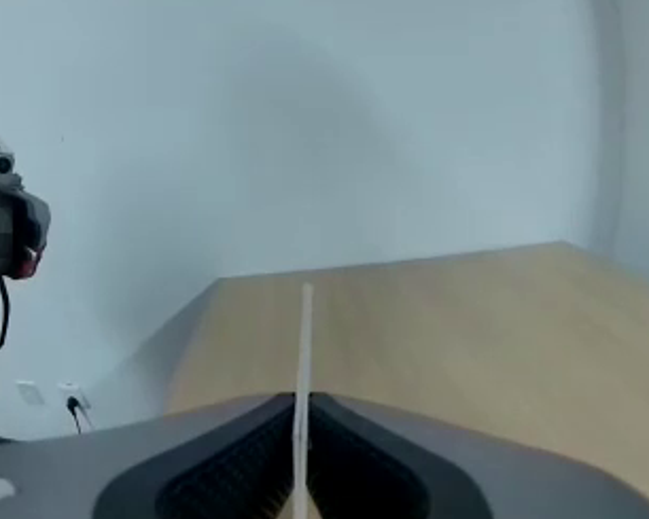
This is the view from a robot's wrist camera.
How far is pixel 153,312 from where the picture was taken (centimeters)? 80.5 centimetres
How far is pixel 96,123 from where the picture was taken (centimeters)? 62.6 centimetres
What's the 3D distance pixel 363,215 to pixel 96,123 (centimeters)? 69.7 centimetres
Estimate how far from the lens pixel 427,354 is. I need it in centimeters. 46.3 centimetres
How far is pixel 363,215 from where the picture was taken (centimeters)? 78.2 centimetres
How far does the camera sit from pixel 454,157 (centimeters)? 76.3 centimetres
